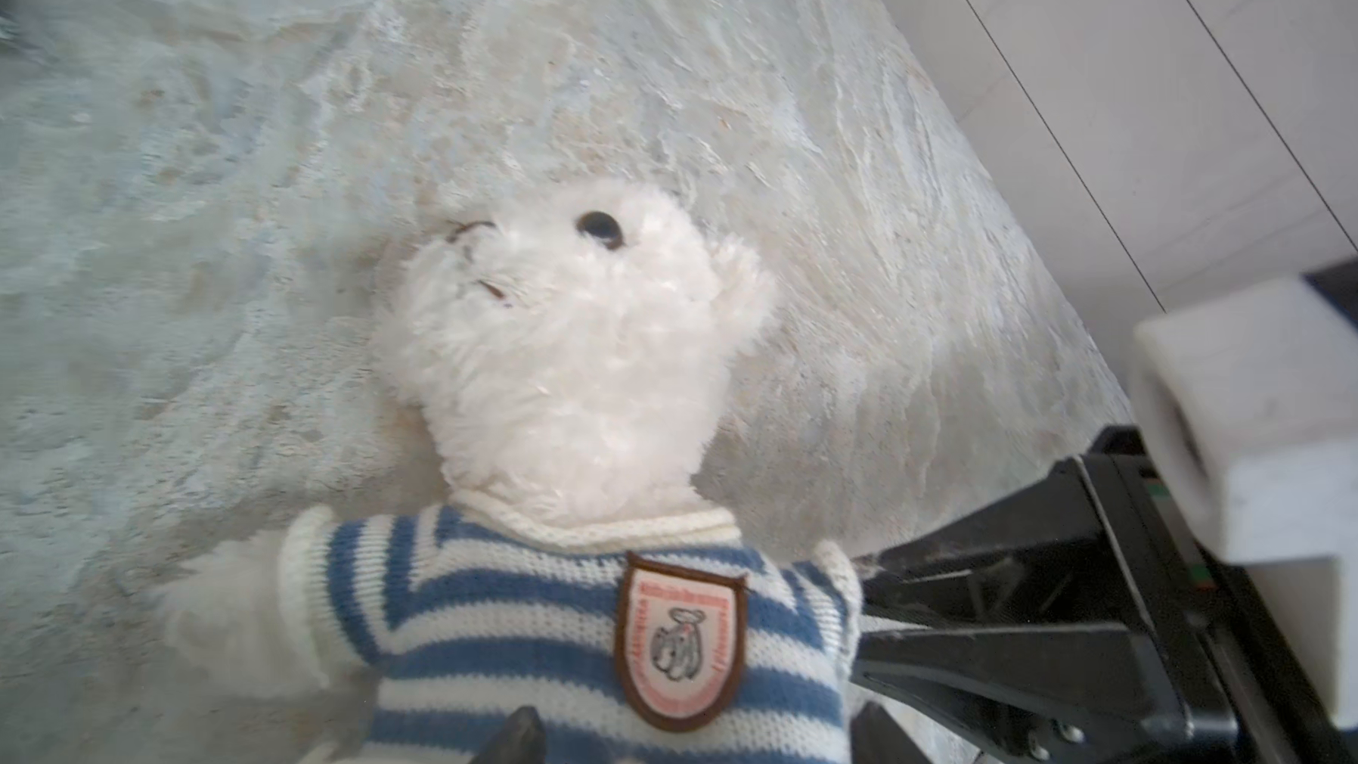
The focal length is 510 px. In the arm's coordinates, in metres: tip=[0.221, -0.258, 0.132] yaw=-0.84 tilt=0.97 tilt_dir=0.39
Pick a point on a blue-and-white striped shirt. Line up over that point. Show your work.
Blue-and-white striped shirt: at (506, 640)
Going straight down, the gripper lands at: (646, 725)
Gap right in the image ≈ -0.030 m
Gap up in the image ≈ 0.017 m
Image right, in the arm's axes = (cos(yaw), sin(yaw)) = (cos(-0.84), sin(-0.84)) = (0.667, -0.745)
Image up, in the arm's axes = (-sin(yaw), cos(yaw)) = (0.745, 0.667)
Move = gap right * image right + gap up * image up = -0.030 * (0.667, -0.745) + 0.017 * (0.745, 0.667) = (-0.007, 0.034) m
Goal = tip + move = (0.221, -0.258) + (-0.007, 0.034) = (0.214, -0.224) m
Length of the move = sqrt((-0.007)^2 + 0.034^2) = 0.035 m
Lined up already (within 0.02 m)? 0.035 >= 0.02, so no
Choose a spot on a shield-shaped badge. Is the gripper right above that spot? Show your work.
Shield-shaped badge: at (678, 640)
Going straight down, the gripper lands at: (646, 725)
Gap right in the image ≈ 0.007 m
Gap up in the image ≈ 0.017 m
Image right, in the arm's axes = (cos(yaw), sin(yaw)) = (cos(-0.84), sin(-0.84)) = (0.667, -0.745)
Image up, in the arm's axes = (-sin(yaw), cos(yaw)) = (0.745, 0.667)
Move = gap right * image right + gap up * image up = 0.007 * (0.667, -0.745) + 0.017 * (0.745, 0.667) = (0.017, 0.006) m
Goal = tip + move = (0.221, -0.258) + (0.017, 0.006) = (0.238, -0.252) m
Length of the move = sqrt(0.017^2 + 0.006^2) = 0.018 m
Lined up (within 0.02 m)? 0.018 < 0.02, so yes
